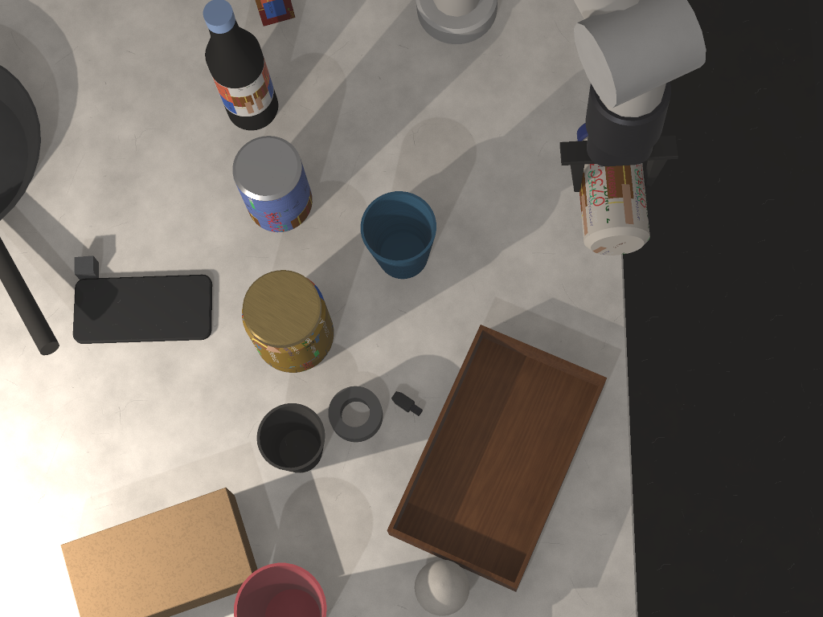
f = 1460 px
Between the jar near (613, 206) and the block near (86, 267), what's closest to the camera?
the jar
From this vantage point, how far off is the phone near (142, 309)? Use m. Round it.
approximately 1.6 meters
Depth to the spot at pixel (175, 307), please. Use m. Round it.
approximately 1.6 meters
